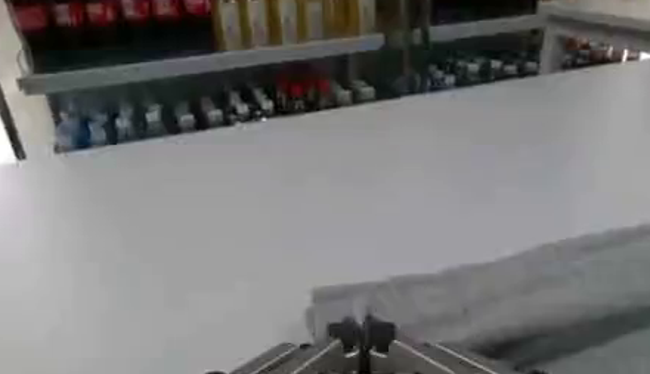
Could you tell me how far apart the point at (399,290) and the point at (593,77) really are? In m, please. Answer in JSON.
Answer:
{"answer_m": 0.495}
Is it the point at (593,77) or the point at (114,317) that's farther from the camera? Answer in JSON.
Answer:
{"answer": "point at (593,77)"}
Looking at this photo, what's the depth of the point at (300,181)? In m, please. Answer in JSON.
Answer:
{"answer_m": 0.395}
Which of the point at (399,290) and the point at (601,132) is the camera farther from? Answer in JSON.
Answer:
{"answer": "point at (601,132)"}
What is the depth value of the point at (528,342)? In m, please. Answer in JSON.
Answer:
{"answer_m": 0.227}
Tell me the distance from the camera to the point at (179,312). In m, please. Answer in JSON.
Answer:
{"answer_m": 0.261}
